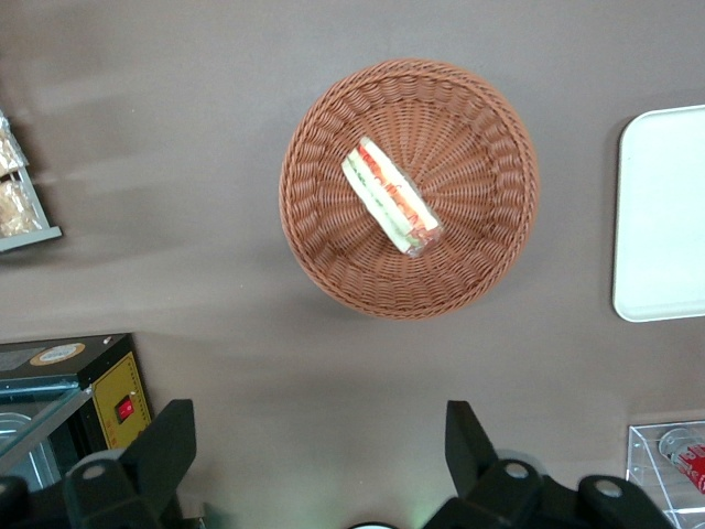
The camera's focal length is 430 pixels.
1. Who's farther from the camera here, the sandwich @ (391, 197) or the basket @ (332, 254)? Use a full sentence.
Comparing the sandwich @ (391, 197) with the basket @ (332, 254), the object at greater depth is the basket.
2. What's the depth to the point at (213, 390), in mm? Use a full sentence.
The point at (213, 390) has a depth from the camera of 622 millimeters.
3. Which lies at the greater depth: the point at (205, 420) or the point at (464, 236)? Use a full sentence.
Checking the point at (205, 420) against the point at (464, 236), the farther from the camera turns out to be the point at (205, 420).
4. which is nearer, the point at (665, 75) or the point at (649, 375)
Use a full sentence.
From the camera's viewpoint, the closer of the point at (665, 75) and the point at (649, 375) is the point at (665, 75).
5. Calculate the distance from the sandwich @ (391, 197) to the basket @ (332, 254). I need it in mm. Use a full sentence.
A straight line from the sandwich @ (391, 197) to the basket @ (332, 254) would be 132 millimeters long.
